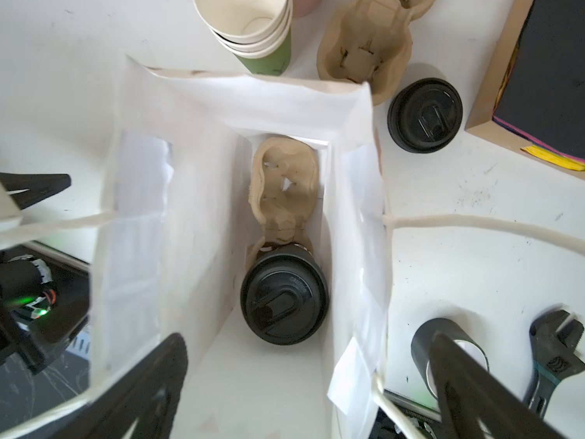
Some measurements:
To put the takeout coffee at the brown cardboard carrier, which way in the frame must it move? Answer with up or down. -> Up.
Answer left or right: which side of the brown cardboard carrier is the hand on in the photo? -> Right.
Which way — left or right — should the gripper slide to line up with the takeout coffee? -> Left.
